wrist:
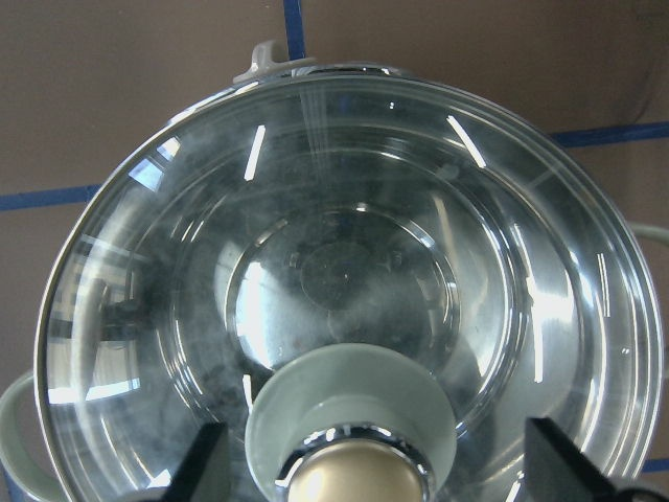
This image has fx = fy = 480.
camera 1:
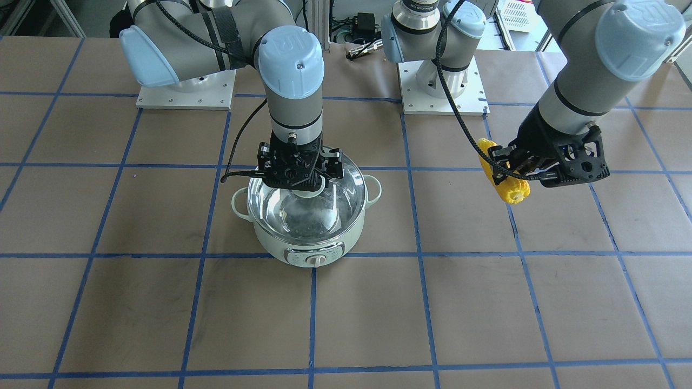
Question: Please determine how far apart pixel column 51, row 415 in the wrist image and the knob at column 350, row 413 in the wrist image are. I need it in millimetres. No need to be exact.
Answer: Around 128 millimeters.

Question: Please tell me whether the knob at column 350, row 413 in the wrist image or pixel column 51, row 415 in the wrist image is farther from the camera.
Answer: Pixel column 51, row 415 in the wrist image.

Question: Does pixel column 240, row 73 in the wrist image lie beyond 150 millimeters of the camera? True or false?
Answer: True.

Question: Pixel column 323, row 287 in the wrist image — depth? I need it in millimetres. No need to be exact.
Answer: Around 277 millimeters.

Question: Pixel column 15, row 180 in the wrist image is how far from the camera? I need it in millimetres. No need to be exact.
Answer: Around 304 millimeters.

